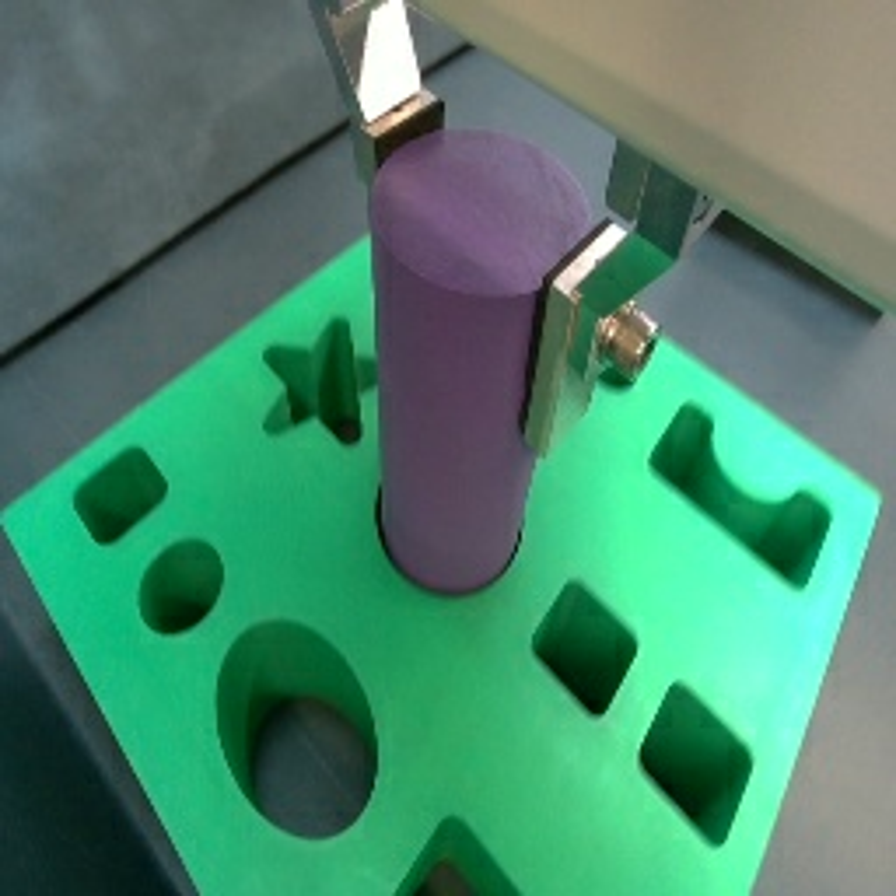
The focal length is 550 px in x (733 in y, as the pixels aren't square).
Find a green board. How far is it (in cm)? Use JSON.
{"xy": [624, 712], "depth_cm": 16.5}
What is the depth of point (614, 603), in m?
0.18
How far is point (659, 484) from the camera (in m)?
0.21
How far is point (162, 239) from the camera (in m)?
0.34
